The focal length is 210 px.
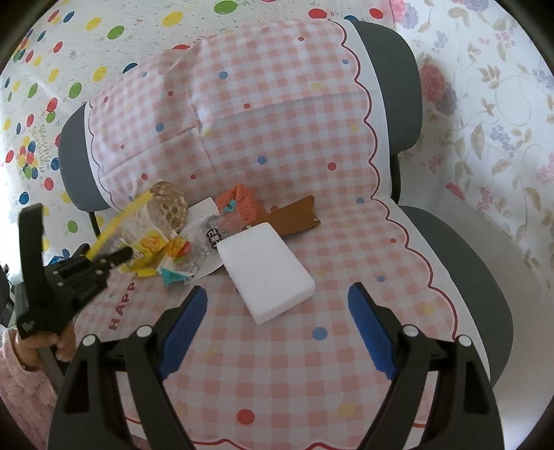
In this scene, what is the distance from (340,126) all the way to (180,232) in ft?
1.019

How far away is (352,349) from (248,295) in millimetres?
114

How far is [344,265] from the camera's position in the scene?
25.5cm

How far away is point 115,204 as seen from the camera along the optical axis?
0.379 meters

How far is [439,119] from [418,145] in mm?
130

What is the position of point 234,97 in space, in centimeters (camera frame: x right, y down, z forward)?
(-6.5, -21.2, 27.9)

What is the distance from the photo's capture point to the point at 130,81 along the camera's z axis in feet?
0.821

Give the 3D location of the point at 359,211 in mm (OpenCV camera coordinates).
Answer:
(141, -37, 341)

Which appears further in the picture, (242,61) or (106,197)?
(106,197)

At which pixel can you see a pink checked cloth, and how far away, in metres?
(277, 138), 0.315 metres

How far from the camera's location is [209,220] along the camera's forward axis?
32.1 centimetres

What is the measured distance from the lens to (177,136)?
30.0 centimetres

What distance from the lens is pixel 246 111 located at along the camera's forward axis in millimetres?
290

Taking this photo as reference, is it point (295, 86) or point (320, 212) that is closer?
point (295, 86)

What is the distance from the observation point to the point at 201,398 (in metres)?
0.141

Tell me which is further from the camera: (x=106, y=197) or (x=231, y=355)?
(x=106, y=197)

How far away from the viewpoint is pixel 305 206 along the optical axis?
1.117 feet

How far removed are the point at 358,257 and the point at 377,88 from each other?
27.1 centimetres

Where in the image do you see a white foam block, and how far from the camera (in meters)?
[267,270], 0.218 meters
